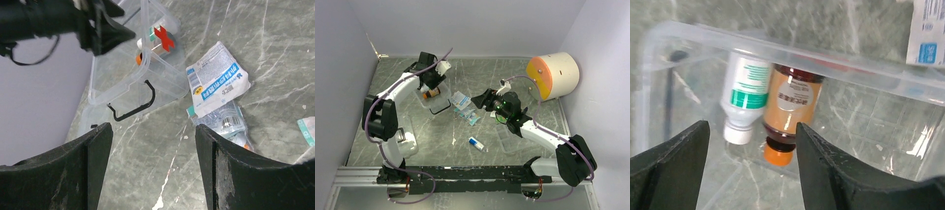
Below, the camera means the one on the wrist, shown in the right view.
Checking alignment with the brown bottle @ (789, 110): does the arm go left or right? right
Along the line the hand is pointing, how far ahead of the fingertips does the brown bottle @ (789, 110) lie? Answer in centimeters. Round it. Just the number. 5
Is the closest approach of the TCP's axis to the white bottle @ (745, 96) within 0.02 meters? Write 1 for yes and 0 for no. 0
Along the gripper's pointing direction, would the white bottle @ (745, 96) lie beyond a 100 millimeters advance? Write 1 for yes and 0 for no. 0
